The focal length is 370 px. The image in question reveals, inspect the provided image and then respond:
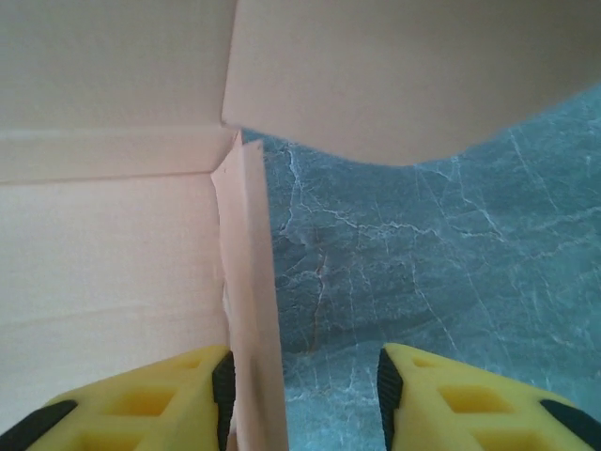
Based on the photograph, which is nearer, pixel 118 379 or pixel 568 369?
pixel 118 379

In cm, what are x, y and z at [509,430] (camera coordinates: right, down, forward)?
(3.2, 3.3, 5.7)

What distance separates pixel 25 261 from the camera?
0.13 m

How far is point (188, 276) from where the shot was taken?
0.458 feet

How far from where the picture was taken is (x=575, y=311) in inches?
5.28

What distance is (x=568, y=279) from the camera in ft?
0.45

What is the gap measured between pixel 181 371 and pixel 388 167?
0.12 metres

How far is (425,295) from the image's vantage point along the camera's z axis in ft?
0.48

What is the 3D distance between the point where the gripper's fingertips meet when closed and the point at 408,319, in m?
0.07

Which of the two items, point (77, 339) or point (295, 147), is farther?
point (295, 147)

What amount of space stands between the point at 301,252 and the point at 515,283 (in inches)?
3.37

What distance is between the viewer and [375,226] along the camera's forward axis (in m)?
0.16

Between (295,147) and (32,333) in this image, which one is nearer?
(32,333)

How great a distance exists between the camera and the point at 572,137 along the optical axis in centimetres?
14.5

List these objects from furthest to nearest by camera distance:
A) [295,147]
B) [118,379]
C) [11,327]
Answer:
[295,147], [11,327], [118,379]

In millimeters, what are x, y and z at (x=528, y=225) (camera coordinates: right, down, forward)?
(88, 1, 143)

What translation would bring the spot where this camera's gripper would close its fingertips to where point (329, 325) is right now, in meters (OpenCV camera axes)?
(0.010, 0.008, 0.060)

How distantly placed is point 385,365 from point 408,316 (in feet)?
0.21

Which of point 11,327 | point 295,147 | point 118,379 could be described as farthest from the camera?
point 295,147

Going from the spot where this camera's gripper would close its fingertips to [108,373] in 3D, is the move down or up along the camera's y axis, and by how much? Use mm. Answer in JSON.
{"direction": "down", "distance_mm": 20}

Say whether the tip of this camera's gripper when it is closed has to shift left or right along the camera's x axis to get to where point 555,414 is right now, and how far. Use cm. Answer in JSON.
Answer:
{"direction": "right", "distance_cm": 4.0}

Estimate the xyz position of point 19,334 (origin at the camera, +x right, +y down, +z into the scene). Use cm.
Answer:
(-10.0, 3.9, 12.8)

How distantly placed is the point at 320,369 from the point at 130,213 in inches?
3.78

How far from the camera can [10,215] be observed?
0.13 metres

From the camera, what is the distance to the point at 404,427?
0.07 metres

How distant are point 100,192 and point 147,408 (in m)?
0.09

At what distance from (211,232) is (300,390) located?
74mm
